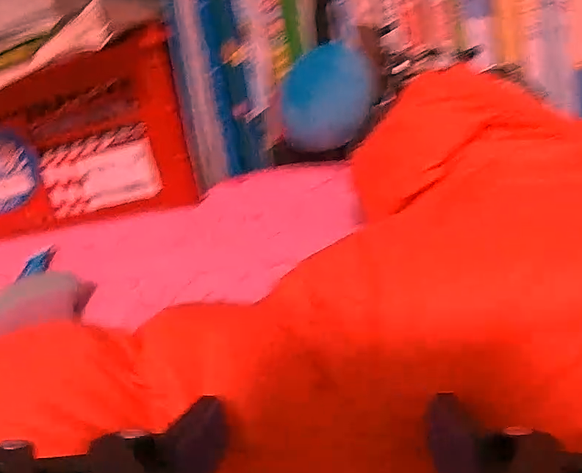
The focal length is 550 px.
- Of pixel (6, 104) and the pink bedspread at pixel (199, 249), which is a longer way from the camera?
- pixel (6, 104)
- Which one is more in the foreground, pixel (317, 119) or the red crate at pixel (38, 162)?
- Pixel (317, 119).
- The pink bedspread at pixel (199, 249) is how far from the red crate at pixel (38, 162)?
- Estimated: 183 mm.
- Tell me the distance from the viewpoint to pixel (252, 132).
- Somewhere near 408 mm.
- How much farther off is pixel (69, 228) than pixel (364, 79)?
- About 63 mm further away.
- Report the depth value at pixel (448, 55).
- Somewhere near 401 mm.
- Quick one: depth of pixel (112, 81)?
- 379 mm, roughly.
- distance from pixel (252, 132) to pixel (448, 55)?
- I'd say 163 mm.
